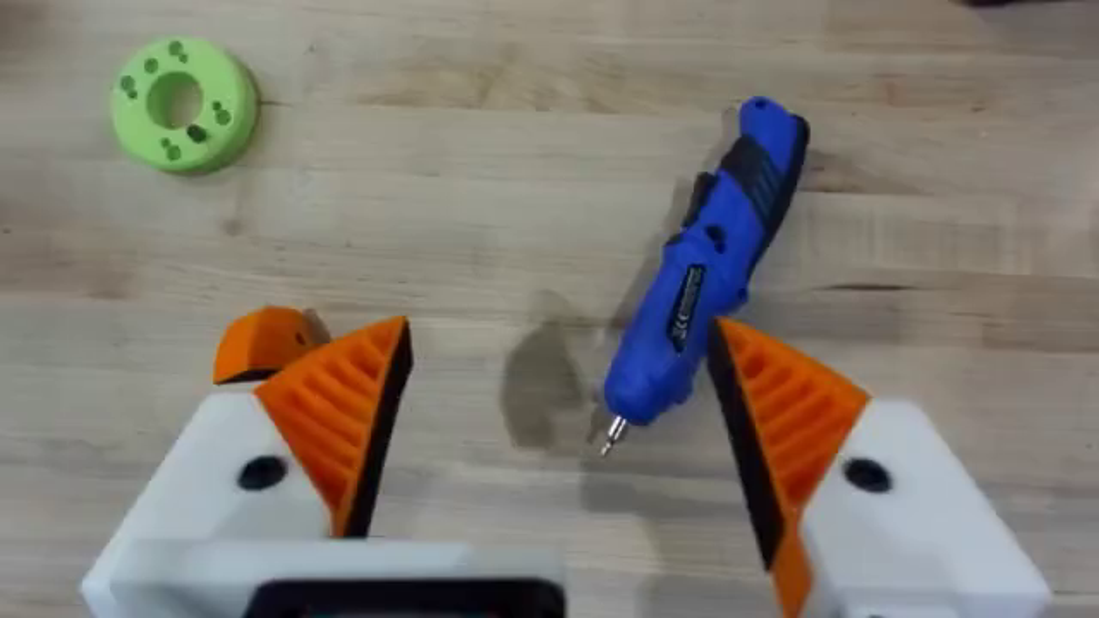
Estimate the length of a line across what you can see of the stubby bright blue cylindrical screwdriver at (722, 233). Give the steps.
Real size ≈ 20.2 cm
Opposite edges: (633, 424), (782, 109)
Size in the image = sqrt((782 - 633)^2 + (424 - 109)^2) = 348 px
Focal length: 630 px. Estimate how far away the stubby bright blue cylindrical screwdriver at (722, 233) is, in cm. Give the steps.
Depth = focal length * real size / size in the image = 630 * 20.2 / 348 = 36.6 cm
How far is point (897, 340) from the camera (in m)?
0.388
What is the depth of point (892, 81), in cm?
39.6
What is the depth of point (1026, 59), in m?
0.393
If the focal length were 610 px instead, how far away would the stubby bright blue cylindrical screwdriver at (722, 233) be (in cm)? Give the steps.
Depth = focal length * real size / size in the image = 610 * 20.2 / 348 = 35.4 cm
